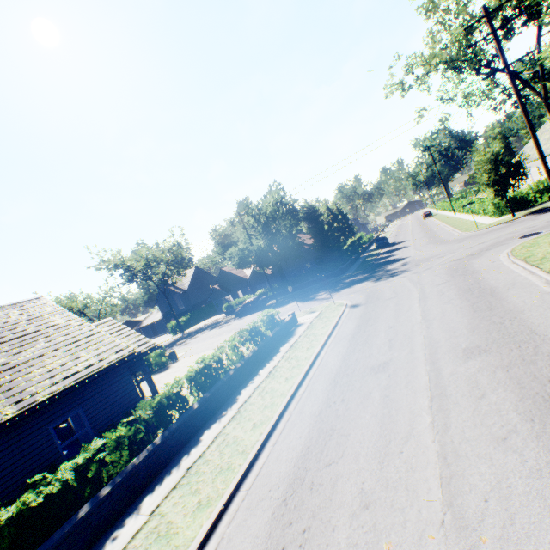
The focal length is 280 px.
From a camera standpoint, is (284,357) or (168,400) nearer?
(168,400)

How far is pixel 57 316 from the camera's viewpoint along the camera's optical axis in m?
13.1

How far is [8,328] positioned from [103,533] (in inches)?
374

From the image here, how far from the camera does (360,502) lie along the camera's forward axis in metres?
4.91

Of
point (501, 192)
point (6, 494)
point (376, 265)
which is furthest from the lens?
point (376, 265)

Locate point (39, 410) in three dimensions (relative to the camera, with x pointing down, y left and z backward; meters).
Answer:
(4.43, 7.70, -9.01)

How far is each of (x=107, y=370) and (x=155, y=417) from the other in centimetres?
284

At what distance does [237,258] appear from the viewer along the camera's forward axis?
1437 inches

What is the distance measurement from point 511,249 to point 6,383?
23.1 meters

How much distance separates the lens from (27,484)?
7.14m

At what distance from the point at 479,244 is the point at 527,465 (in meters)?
19.0

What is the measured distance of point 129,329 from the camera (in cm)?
1381

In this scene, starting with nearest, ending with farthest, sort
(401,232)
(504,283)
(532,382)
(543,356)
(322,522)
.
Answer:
1. (322,522)
2. (532,382)
3. (543,356)
4. (504,283)
5. (401,232)

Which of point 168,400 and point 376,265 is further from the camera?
point 376,265

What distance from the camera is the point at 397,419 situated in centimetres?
647

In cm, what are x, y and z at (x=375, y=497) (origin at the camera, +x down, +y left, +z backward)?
(394, -179, -488)

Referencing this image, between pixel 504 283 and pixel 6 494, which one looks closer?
pixel 6 494

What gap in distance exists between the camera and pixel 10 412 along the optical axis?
8344 mm

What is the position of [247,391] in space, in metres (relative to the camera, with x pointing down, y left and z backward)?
(4.85, 1.13, -11.46)

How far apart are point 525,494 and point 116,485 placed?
902 cm

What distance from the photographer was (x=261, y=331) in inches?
648

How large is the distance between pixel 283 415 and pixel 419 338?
5.52 metres

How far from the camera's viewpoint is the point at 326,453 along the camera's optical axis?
6.39m
